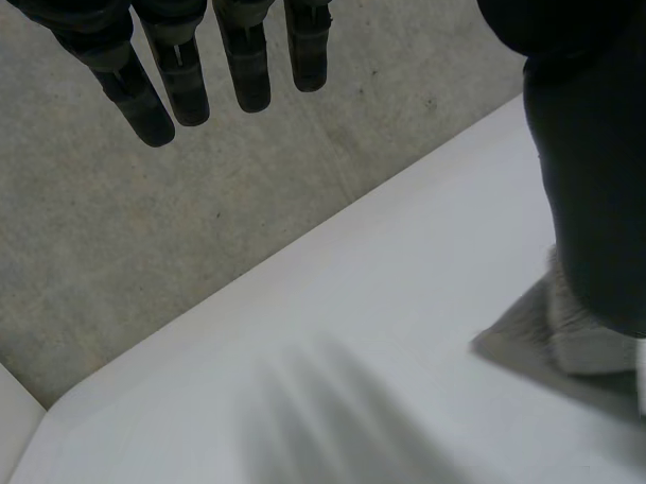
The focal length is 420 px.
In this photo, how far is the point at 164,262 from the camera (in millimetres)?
623

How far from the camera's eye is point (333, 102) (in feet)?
2.237

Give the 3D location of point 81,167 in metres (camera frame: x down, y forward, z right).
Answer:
(-0.103, 0.568, -0.333)

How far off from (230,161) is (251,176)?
0.039 m

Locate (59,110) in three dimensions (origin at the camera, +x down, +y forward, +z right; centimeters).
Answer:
(-17.5, 55.1, -35.1)

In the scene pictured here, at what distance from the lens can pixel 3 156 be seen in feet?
1.759

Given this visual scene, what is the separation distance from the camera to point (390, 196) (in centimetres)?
63.9

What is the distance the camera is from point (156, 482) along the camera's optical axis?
1.021 feet

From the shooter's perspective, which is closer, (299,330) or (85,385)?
(299,330)

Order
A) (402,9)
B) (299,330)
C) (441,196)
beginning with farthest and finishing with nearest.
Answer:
(402,9)
(441,196)
(299,330)

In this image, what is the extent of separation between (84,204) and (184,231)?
0.139m

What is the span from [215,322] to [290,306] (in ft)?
0.420

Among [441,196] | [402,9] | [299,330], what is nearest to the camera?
[299,330]

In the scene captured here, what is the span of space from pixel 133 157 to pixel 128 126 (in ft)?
0.140

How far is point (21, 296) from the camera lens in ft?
1.852

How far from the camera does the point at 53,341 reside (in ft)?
1.921

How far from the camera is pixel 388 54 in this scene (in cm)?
70.4

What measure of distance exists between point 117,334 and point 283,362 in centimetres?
36.3

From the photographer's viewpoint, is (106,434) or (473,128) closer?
(106,434)

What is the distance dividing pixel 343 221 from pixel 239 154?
190mm

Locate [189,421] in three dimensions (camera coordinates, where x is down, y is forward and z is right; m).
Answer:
(0.159, 0.362, -0.118)

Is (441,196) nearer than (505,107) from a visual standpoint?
Yes

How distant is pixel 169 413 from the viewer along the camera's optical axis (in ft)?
1.283
